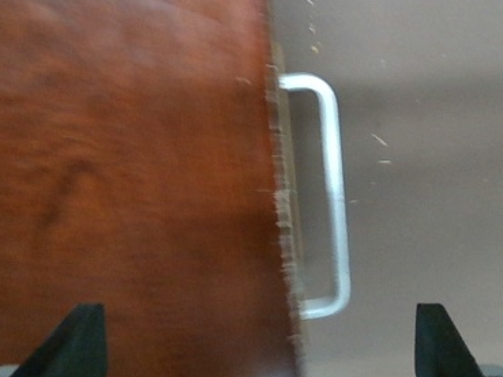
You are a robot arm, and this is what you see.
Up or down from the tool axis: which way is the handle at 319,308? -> down
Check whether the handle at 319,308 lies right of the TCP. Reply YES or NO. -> YES
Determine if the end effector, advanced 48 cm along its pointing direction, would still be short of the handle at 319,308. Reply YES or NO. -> NO
